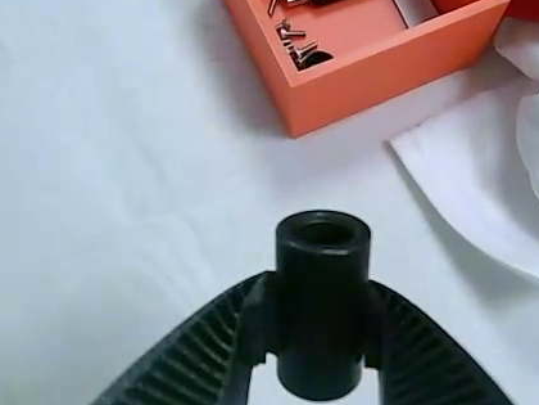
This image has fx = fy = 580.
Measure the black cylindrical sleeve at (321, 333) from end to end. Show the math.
True size ~ 4.4 cm
Edges: (318, 400), (327, 212)
Apparent size = sqrt((327 - 318)**2 + (400 - 212)**2) = 188 px
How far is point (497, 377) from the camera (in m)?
0.241
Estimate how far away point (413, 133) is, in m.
0.271
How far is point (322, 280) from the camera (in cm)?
12.1
